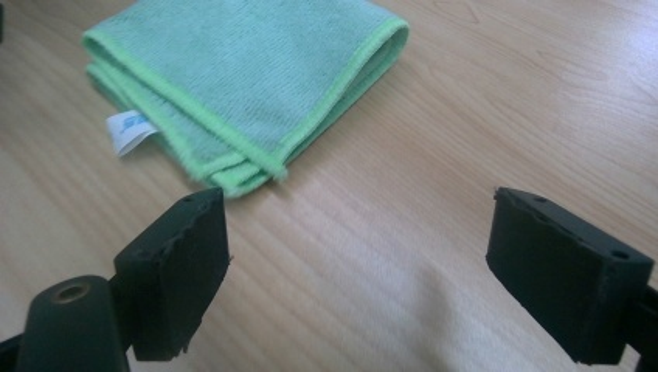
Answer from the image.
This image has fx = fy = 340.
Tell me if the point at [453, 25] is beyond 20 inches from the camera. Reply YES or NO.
NO

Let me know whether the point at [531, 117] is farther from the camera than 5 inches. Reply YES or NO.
YES

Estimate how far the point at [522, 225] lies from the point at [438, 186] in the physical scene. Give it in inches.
about 2.7 inches

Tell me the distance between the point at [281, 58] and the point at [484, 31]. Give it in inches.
about 4.8 inches

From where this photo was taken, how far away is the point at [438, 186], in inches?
about 6.0 inches

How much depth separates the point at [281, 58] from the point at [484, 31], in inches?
about 1.2 inches

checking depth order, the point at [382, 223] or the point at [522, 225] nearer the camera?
the point at [522, 225]

